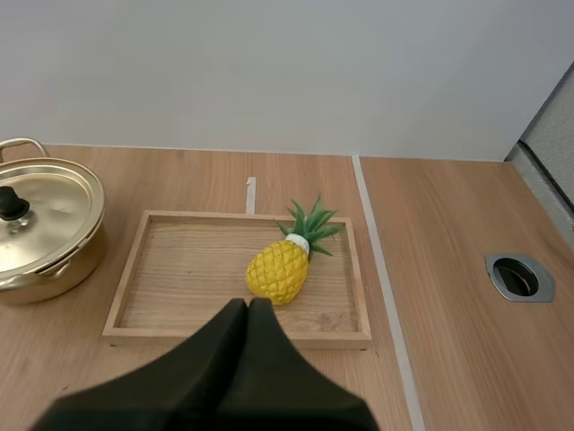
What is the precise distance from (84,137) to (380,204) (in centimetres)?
45.2

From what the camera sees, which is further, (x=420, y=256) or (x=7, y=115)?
(x=7, y=115)

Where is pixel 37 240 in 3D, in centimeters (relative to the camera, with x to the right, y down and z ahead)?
(-24.5, 2.1, 33.5)

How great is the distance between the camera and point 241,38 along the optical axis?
416 millimetres

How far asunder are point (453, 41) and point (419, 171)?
0.189 metres

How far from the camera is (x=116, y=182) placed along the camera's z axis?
0.490 m

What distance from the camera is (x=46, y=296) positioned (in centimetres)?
36.2

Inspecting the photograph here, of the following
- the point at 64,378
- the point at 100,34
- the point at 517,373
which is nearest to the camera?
the point at 64,378

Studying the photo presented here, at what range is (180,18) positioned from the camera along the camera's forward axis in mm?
396

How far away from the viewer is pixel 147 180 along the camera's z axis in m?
0.496

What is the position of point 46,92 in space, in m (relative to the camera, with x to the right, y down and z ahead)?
(-0.328, -0.168, 0.465)

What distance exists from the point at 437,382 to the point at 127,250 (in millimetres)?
372

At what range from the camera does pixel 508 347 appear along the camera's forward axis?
0.372m

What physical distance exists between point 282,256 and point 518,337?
10.92 inches

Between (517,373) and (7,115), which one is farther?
(7,115)

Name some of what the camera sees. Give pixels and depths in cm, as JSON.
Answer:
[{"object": "pineapple", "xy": [281, 267], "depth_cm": 34.4}]

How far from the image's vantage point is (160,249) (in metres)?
0.414

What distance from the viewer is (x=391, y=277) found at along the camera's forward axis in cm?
41.9
